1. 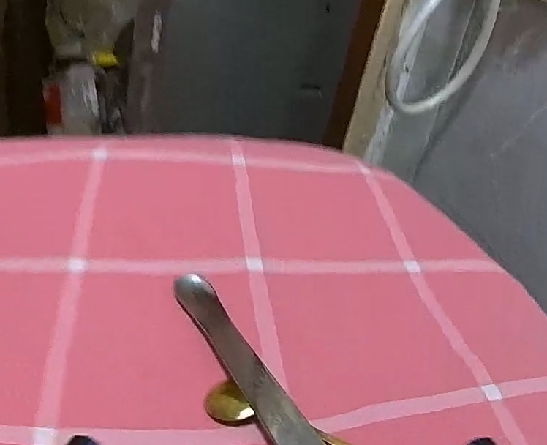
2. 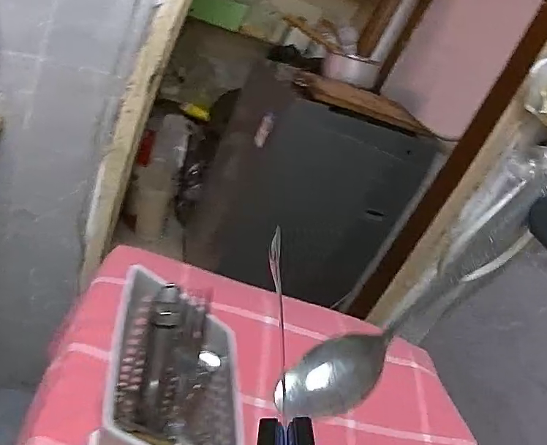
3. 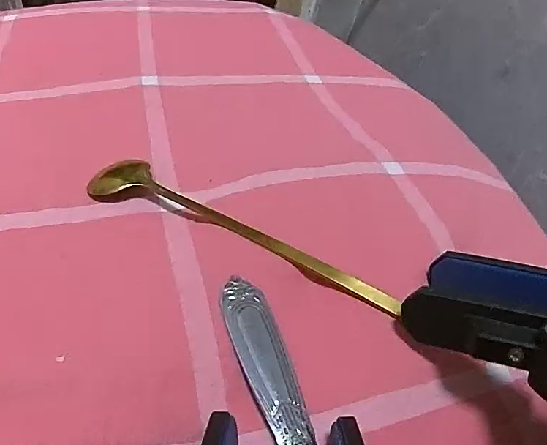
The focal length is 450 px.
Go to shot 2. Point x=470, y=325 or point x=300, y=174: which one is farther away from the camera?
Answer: point x=300, y=174
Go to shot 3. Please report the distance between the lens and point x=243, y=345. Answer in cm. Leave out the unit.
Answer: 13.3
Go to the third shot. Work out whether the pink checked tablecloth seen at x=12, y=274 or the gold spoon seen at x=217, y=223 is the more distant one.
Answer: gold spoon
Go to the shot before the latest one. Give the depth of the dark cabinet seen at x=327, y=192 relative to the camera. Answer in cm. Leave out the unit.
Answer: 131.4
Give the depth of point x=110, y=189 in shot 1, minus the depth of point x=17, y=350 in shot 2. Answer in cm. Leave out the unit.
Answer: -67.9
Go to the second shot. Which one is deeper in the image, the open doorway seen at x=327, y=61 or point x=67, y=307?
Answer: open doorway seen at x=327, y=61
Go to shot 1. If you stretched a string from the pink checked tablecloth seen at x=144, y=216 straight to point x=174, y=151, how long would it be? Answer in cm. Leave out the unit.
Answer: 7.8
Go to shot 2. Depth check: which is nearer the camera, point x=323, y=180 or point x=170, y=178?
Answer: point x=323, y=180
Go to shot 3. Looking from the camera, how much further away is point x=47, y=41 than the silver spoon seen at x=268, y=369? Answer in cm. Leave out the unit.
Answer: 13.6
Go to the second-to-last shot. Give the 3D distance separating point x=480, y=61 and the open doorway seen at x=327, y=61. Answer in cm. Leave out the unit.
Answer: 51.0
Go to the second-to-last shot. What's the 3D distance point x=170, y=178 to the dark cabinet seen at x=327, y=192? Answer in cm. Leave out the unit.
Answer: 71.9
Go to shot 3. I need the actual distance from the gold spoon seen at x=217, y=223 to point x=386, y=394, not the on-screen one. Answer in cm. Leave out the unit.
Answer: 8.8
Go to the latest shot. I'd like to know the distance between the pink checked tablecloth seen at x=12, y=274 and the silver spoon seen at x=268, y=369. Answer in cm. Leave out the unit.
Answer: 9.6
